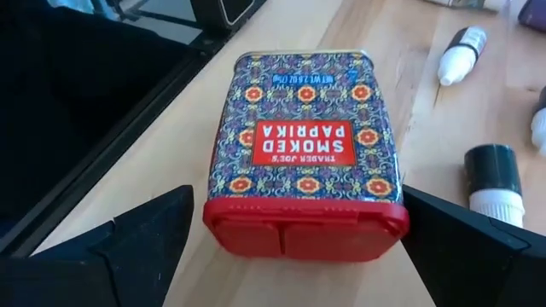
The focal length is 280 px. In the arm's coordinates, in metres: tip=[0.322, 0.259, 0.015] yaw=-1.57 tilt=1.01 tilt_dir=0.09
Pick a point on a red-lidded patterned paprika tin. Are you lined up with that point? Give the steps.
Red-lidded patterned paprika tin: pixel (304, 153)
Where the gripper would land if lowered straight down: (298, 199)
Gap right in the image ≈ 0.004 m
Gap up in the image ≈ 0.008 m
Image right, in the arm's axes = (cos(yaw), sin(yaw)) = (cos(-1.57), sin(-1.57)) = (0.001, -1.000)
Image up, in the arm's axes = (-sin(yaw), cos(yaw)) = (1.000, 0.001)
Move = gap right · image right + gap up · image up = 0.004 · (0.001, -1.000) + 0.008 · (1.000, 0.001) = (0.008, -0.004) m
Goal = tip + move = (0.322, 0.259) + (0.008, -0.004) = (0.330, 0.255) m
Length of the move = √(0.008² + (-0.004)²) = 0.009 m
Lined up (within 0.02 m)? 0.009 < 0.02, so yes
